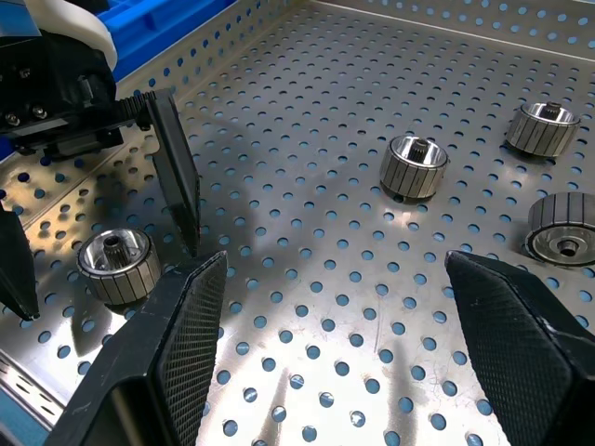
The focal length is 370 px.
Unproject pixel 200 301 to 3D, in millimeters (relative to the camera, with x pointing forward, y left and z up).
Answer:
(79, 20, -17)

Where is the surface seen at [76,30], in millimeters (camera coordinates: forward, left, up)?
(143, 85, 77)

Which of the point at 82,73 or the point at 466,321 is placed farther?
the point at 82,73

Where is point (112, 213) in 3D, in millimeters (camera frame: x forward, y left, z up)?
(228, 113, 7)

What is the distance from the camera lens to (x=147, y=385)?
5.6 cm

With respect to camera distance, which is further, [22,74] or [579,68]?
[579,68]

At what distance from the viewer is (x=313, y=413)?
0.518 ft

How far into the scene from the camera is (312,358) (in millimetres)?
172

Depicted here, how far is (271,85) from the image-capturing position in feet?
0.99

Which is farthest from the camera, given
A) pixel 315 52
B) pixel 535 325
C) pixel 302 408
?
pixel 315 52

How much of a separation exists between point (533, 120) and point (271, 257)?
0.597 feet

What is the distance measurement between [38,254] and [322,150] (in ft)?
0.62

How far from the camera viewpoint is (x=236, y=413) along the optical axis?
0.16 meters

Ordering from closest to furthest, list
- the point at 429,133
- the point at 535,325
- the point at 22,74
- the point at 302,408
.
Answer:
the point at 535,325, the point at 22,74, the point at 302,408, the point at 429,133

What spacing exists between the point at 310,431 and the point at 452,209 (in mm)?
147

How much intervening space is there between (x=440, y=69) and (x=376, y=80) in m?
0.06

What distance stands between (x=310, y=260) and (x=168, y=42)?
8.52 inches

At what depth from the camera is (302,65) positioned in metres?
0.32

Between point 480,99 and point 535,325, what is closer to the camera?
point 535,325

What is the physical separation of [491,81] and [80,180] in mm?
319

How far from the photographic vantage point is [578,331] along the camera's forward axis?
0.06 m

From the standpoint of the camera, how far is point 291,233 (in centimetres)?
21.5

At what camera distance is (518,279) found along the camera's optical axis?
0.252 ft
